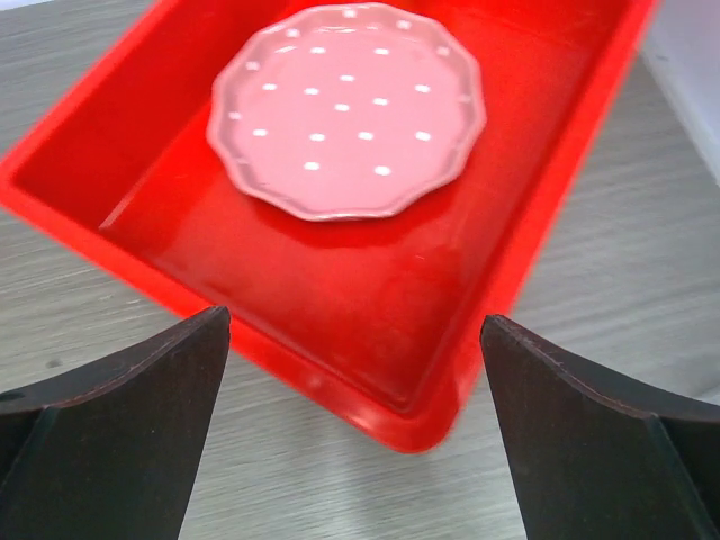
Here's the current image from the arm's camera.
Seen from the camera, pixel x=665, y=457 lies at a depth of 6.0cm.
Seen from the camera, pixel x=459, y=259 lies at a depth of 29.4cm.
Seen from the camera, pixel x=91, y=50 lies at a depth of 39.2cm.
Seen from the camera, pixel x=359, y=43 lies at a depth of 34.9cm.
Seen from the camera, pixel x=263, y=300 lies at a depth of 29.1cm.
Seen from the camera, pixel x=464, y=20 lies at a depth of 37.3cm.
